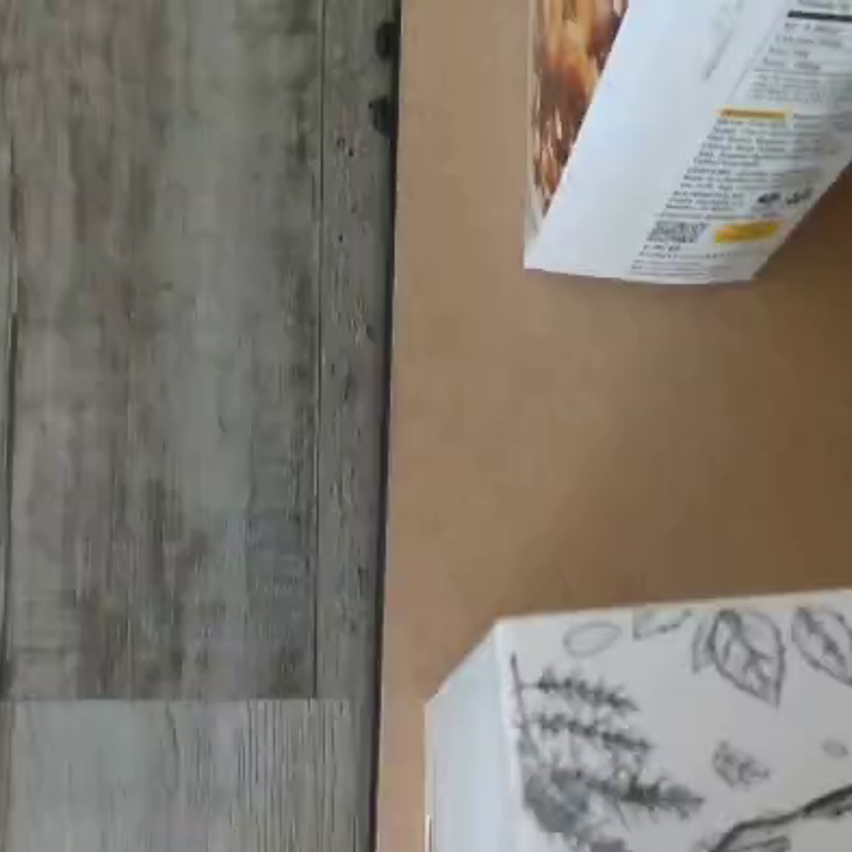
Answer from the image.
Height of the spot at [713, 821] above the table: 18.4 centimeters
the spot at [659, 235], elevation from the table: 3.3 centimeters
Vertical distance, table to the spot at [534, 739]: 18.2 centimeters
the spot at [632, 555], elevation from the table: 0.0 centimeters
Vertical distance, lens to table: 30.5 centimeters
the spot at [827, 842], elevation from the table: 18.5 centimeters
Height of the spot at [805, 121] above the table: 8.7 centimeters
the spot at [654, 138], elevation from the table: 7.7 centimeters
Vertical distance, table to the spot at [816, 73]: 10.4 centimeters
